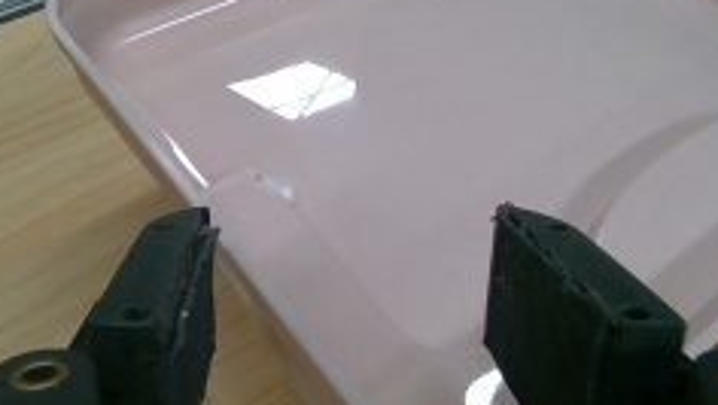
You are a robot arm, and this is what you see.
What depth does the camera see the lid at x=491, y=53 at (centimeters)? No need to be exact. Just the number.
20

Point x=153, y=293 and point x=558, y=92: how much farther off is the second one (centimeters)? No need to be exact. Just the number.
12

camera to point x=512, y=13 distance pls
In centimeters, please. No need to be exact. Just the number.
21

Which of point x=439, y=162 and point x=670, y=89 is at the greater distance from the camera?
point x=670, y=89

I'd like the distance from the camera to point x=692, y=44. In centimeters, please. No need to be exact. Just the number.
21

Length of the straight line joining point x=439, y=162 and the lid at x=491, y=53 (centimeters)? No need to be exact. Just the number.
5

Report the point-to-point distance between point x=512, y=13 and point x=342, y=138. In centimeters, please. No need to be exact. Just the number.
8

